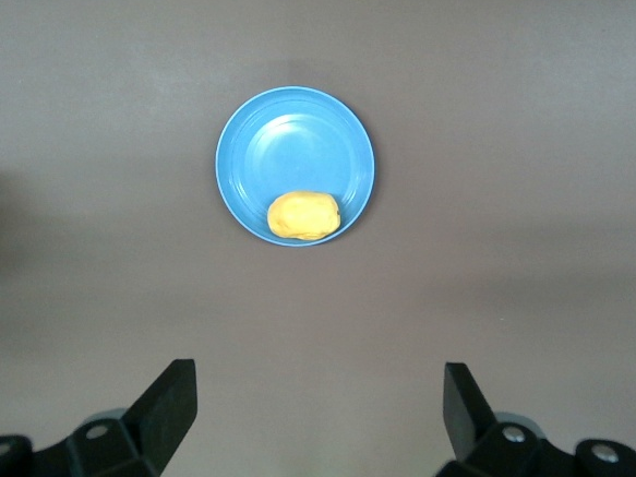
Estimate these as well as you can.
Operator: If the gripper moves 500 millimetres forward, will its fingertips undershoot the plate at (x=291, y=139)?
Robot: No
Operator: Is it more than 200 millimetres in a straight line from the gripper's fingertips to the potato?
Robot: Yes
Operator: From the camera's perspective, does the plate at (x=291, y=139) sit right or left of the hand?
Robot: left
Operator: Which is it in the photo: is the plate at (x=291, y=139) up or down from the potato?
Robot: up
